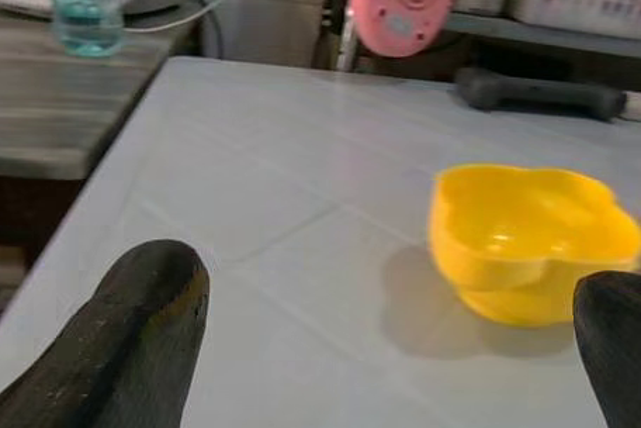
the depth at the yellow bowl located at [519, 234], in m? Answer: 0.344 meters
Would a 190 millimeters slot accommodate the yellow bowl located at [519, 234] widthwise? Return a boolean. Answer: true
